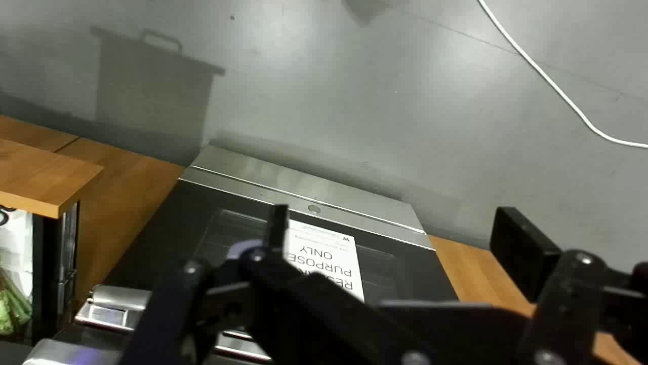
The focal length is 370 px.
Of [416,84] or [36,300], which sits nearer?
[36,300]

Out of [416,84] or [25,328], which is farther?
[416,84]

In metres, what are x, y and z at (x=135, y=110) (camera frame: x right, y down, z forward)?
(-0.634, -0.241, 1.247)

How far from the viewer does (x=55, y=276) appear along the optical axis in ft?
1.822

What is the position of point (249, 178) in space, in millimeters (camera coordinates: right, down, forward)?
(-233, -12, 1160)

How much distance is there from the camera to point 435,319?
0.300 feet

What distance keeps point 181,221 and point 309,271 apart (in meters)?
0.311

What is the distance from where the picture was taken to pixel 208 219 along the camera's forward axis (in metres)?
0.882

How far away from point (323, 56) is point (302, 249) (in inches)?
25.35

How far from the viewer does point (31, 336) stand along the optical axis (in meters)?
0.587

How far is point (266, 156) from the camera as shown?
1333 mm

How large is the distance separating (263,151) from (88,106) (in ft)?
1.939

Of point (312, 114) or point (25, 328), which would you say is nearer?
point (25, 328)

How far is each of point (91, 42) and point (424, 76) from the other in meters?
1.060

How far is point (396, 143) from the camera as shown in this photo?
4.355 feet

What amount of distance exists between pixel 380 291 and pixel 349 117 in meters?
0.651

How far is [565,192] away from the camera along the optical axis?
4.650ft

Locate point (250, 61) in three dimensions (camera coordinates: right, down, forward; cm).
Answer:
(-23.6, -38.9, 119.2)

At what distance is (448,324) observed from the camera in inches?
3.54

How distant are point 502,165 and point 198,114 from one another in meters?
1.101

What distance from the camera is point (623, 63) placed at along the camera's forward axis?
1.222 metres

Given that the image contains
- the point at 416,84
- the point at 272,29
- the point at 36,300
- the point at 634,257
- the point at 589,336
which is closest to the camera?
the point at 589,336

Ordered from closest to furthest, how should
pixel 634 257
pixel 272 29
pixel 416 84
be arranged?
1. pixel 272 29
2. pixel 416 84
3. pixel 634 257
